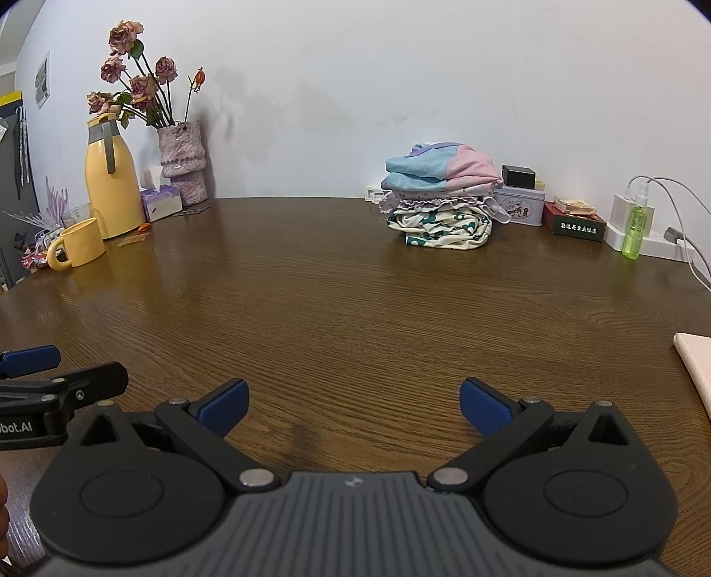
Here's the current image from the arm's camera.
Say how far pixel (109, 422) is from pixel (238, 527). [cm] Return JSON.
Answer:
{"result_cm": 5.2}
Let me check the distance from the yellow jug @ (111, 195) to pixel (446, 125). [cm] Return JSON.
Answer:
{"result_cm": 74.5}
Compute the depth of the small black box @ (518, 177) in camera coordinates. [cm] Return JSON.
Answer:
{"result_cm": 50.1}
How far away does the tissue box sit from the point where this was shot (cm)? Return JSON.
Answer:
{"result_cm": 70.1}
